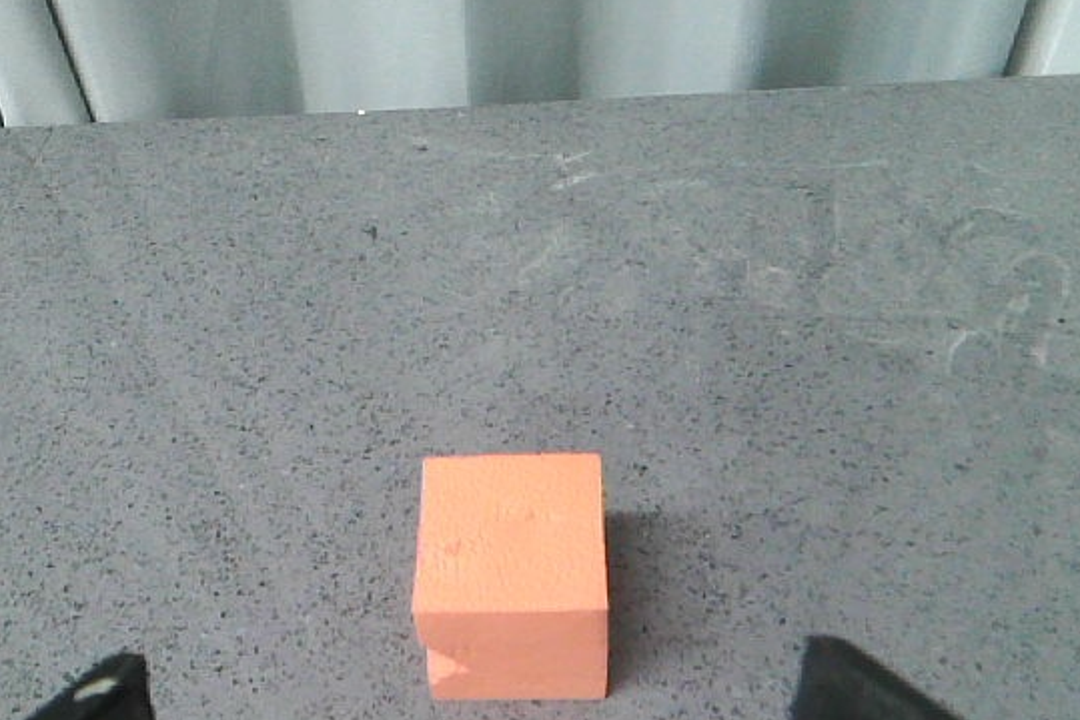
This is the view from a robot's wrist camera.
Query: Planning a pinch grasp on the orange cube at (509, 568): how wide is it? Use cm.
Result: 5.7 cm or so.
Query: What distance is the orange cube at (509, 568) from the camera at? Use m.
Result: I'd say 0.298 m.
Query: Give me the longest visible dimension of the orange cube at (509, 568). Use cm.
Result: It measures roughly 8.2 cm.
